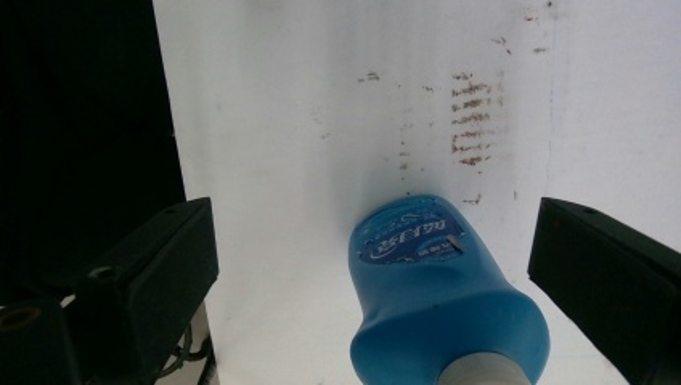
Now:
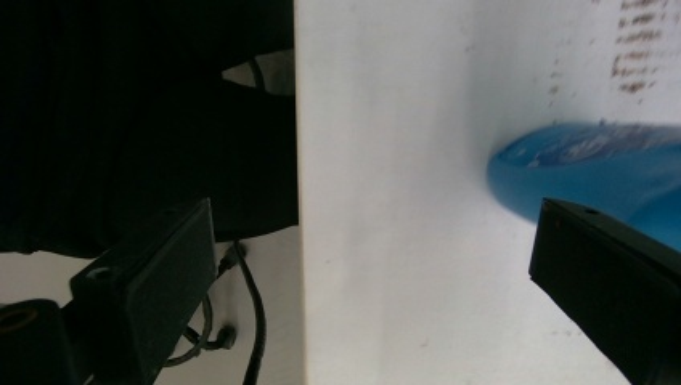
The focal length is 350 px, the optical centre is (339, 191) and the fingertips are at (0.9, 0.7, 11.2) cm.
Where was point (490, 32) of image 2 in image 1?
[341, 122]
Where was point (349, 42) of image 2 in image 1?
[220, 136]
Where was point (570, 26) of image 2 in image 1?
[410, 112]
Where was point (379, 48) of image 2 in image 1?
[247, 140]
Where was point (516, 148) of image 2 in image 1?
[366, 225]
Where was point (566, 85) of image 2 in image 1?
[414, 162]
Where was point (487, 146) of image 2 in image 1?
[351, 217]
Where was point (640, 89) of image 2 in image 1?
[478, 161]
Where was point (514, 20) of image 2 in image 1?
[361, 110]
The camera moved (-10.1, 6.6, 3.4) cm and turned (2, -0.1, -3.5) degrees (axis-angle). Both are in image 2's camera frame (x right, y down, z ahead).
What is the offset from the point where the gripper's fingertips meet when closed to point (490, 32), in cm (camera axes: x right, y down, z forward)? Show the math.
Match in image 1: (341, 122)
Lens distortion: small
Without the rotation = (341, 122) rotated by (-2, 0.1, 3.5) degrees = (345, 135)
Disparity in x = 345 - 490 = -145 px
Pixels from centre = 345 - 339 = 6 px
Depth = (focal length × move right - pixels from centre × move ahead) / disparity = (350 × (-10.1) - 6 × 3.4) / (-145) = (-3535 - 20.4) / (-145) = -3555.4 / (-145) = 24.5 cm
Right of the camera ≈ 10.7 cm
Down from the camera ≈ -11.3 cm
Offset = (right, down, depth) - fingertips = (10.7, -11.3, 24.5) - (0.9, 0.7, 11.2) = (9.8, -12.0, 13.3) cm
Would the fingertips close on that exact spot? no
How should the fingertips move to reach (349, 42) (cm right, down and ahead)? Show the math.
Match in image 1: (220, 136)
Lens distortion: small
Without the rotation = (220, 136) rotated by (-2, 0.1, 3.5) degrees = (224, 141)
Disparity in x = 224 - 349 = -125 px
Pixels from centre = 224 - 339 = -115 px
Depth = (focal length × move right - pixels from centre × move ahead) / disparity = (350 × (-10.1) - (-115) × 3.4) / (-125) = (-3535 - (-391)) / (-125) = -3144 / (-125) = 25.2 cm
Right of the camera = (x - centre x) × depth / focal length = (349 - 339) × 25.2 / 350 = 0.7 cm
Down from the camera = (y - centre y) × depth / focal length = (42 - 191) × 25.2 / 350 = -10.7 cm
Offset = (right, down, depth) - fingertips = (0.7, -10.7, 25.2) - (0.9, 0.7, 11.2) = (-0.2, -11.4, 14.0) cm
Would the fingertips close on that exact spot? no
